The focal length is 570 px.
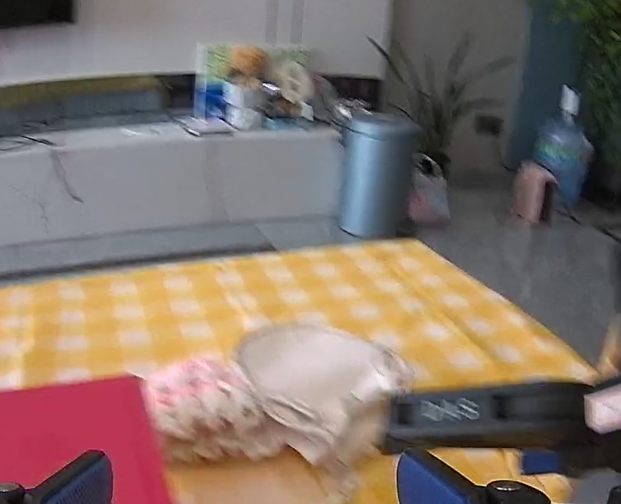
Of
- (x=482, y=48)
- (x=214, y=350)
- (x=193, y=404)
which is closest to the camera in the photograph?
(x=193, y=404)

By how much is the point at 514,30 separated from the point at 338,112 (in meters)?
0.98

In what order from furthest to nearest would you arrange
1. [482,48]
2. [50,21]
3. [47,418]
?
[482,48], [50,21], [47,418]

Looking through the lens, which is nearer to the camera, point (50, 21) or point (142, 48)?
point (50, 21)

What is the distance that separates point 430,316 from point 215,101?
1461 mm

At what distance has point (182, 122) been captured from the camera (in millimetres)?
1816

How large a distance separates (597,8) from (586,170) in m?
0.77

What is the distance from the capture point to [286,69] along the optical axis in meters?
1.90

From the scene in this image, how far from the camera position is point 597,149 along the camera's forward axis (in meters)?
2.53

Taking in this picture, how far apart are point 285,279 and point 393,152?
1.18 meters

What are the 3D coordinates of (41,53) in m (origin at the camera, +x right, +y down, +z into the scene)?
(-0.821, -0.650, 1.583)

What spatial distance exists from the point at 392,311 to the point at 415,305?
3.4cm

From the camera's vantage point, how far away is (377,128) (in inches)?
67.15

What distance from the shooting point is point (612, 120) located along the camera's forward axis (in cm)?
242.7

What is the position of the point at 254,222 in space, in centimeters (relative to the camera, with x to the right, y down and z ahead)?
(-18.0, -9.8, 185.0)

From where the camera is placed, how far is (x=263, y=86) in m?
1.85

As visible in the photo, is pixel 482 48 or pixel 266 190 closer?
pixel 266 190

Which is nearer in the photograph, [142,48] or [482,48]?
[142,48]

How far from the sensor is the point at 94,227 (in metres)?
1.64

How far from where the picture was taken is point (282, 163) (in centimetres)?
181.8

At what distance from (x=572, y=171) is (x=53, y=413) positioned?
252.3cm

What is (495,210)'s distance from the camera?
225.5 centimetres

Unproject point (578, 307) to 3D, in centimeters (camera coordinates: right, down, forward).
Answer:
(79.6, 14.3, 155.4)
